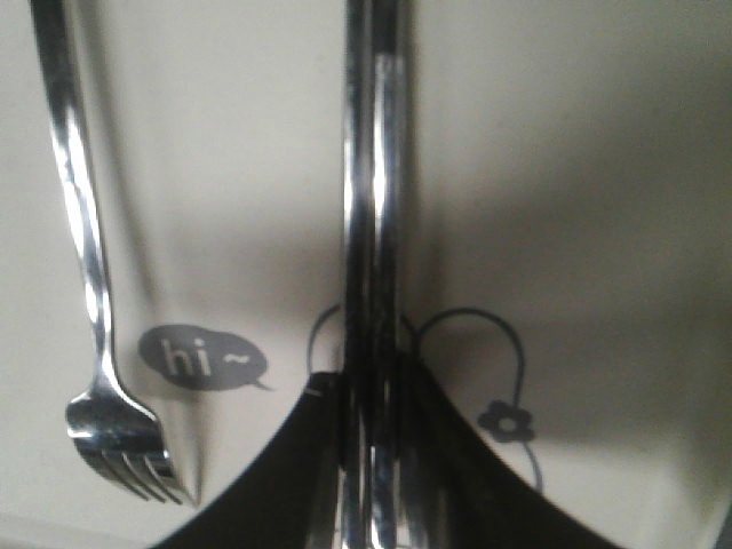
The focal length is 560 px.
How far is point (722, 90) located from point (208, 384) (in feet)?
0.40

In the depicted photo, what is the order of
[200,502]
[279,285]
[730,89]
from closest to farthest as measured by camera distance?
[730,89] → [279,285] → [200,502]

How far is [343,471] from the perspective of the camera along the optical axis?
0.13 metres

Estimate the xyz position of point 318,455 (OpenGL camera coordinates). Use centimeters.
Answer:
(-0.6, -2.8, -8.2)

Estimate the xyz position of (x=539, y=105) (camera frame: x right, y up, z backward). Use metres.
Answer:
(0.031, 0.027, -0.100)

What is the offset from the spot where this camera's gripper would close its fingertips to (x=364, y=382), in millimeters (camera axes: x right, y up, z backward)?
(-3, 5, -7)

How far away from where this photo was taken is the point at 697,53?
0.09 m

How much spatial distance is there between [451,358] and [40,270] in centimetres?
9.8

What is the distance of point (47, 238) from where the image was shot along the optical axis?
0.13 metres

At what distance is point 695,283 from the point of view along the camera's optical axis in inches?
4.14

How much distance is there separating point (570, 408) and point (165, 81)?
10.6 cm

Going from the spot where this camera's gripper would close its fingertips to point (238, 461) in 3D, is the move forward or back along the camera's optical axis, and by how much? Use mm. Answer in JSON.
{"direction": "forward", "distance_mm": 29}

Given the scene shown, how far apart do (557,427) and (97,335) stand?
0.10m

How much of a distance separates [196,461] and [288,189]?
81mm

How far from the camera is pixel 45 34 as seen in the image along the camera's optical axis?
0.11m

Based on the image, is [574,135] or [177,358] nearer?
[574,135]

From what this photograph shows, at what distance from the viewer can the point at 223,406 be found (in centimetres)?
14.0

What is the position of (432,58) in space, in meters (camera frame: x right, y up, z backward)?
(0.013, 0.036, -0.101)

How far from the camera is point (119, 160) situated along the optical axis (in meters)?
0.12

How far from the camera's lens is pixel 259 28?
0.344 feet

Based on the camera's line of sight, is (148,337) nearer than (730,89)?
No

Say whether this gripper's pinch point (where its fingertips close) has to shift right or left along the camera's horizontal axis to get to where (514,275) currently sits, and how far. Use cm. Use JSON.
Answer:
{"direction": "right", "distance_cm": 2.7}

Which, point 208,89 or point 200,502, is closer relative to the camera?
point 208,89

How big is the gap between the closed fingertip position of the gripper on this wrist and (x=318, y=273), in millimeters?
32

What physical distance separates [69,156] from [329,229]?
0.06m

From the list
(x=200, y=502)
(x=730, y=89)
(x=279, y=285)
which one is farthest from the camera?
(x=200, y=502)

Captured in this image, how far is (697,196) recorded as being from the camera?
10.0cm
